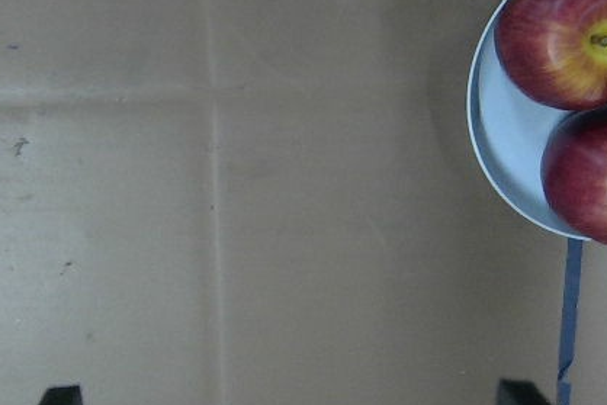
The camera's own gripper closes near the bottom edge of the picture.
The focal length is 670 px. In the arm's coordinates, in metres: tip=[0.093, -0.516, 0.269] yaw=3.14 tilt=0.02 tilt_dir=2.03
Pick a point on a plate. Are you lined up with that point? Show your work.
Plate: pixel (511, 127)
Spot straight below the gripper: (253, 197)
Error right in the image ≈ 0.158 m
Error up in the image ≈ 0.042 m
Image right, in the arm's axes = (cos(yaw), sin(yaw)) = (cos(3.14), sin(3.14)) = (-1.000, 0.002)
Image up, in the arm's axes = (-sin(yaw), cos(yaw)) = (-0.002, -1.000)
Move = error right * image right + error up * image up = 0.158 * (-1.000, 0.002) + 0.042 * (-0.002, -1.000) = (-0.158, -0.042) m
Goal = tip + move = (0.093, -0.516) + (-0.158, -0.042) = (-0.065, -0.558) m
Distance to move = sqrt((-0.158)^2 + (-0.042)^2) = 0.163 m
Lined up (within 0.02 m)? 0.163 >= 0.02, so no
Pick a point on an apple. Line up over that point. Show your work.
Apple: pixel (578, 19)
Spot straight below the gripper: (253, 197)
Error right in the image ≈ 0.163 m
Error up in the image ≈ 0.101 m
Image right, in the arm's axes = (cos(yaw), sin(yaw)) = (cos(3.14), sin(3.14)) = (-1.000, 0.002)
Image up, in the arm's axes = (-sin(yaw), cos(yaw)) = (-0.002, -1.000)
Move = error right * image right + error up * image up = 0.163 * (-1.000, 0.002) + 0.101 * (-0.002, -1.000) = (-0.163, -0.101) m
Goal = tip + move = (0.093, -0.516) + (-0.163, -0.101) = (-0.070, -0.617) m
Distance to move = sqrt((-0.163)^2 + (-0.101)^2) = 0.192 m
Lined up before the move (within 0.02 m)? 0.192 >= 0.02, so no
